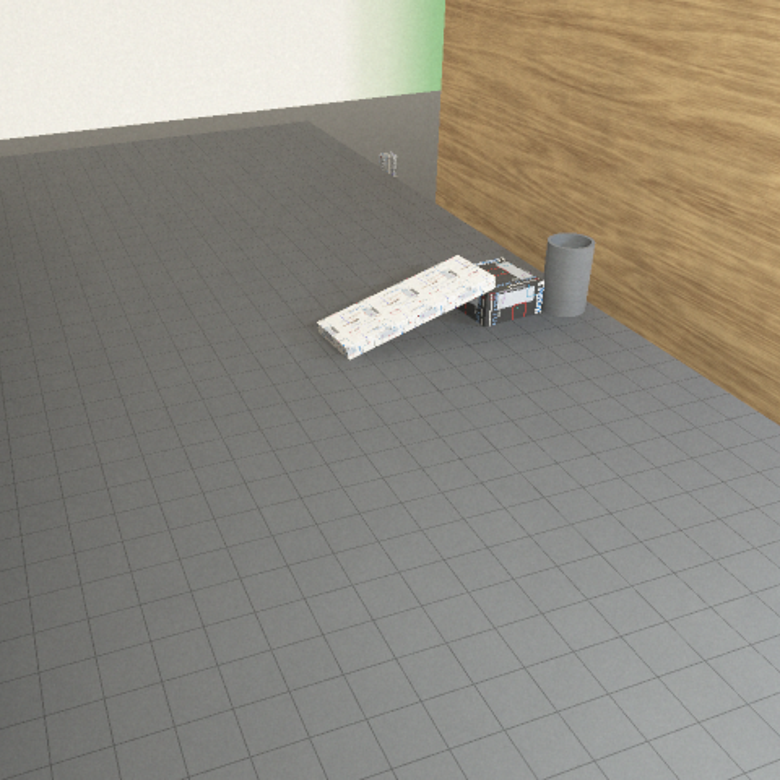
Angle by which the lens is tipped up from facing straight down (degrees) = 59
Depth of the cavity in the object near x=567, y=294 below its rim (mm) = 78
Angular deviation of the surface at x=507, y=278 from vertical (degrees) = 90
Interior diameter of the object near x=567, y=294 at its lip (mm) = 44
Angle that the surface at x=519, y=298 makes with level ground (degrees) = 90
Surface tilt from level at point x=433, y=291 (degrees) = 13
